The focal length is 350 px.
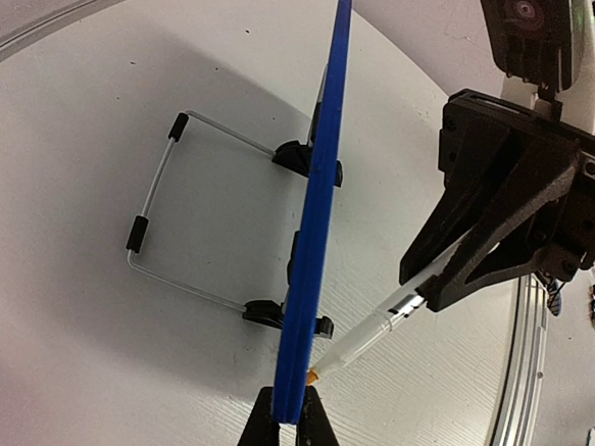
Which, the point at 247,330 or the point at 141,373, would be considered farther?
the point at 247,330

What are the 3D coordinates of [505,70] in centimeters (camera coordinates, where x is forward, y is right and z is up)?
(10.8, 8.0, 5.8)

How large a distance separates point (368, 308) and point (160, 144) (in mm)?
247

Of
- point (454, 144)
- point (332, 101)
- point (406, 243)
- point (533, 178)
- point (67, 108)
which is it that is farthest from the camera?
point (406, 243)

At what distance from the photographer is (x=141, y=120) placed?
0.29 metres

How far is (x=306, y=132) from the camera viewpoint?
1.247ft

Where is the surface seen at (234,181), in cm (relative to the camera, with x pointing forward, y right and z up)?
(31.0, -5.7, 3.8)

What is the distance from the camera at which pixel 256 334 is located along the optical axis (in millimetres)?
264

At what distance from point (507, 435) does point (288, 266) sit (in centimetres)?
37.6

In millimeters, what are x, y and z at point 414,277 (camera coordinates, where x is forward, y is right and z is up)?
(121, 43, -20)

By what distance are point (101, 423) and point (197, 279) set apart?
13.2 cm

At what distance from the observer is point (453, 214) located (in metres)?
0.12

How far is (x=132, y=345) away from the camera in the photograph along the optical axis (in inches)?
8.49

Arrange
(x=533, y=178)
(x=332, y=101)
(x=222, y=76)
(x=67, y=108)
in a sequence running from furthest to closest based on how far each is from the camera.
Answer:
(x=222, y=76) → (x=67, y=108) → (x=533, y=178) → (x=332, y=101)

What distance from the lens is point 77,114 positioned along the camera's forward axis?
25.7 centimetres

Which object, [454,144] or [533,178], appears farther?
[454,144]

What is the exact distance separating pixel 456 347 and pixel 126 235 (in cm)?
36.9

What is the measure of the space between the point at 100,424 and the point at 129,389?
0.03 meters

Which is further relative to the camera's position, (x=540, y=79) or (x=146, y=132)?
(x=146, y=132)

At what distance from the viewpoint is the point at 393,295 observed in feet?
0.38

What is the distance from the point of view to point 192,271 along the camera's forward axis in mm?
259

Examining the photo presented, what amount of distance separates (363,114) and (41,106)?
0.38 m

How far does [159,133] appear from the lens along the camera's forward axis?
0.29 meters
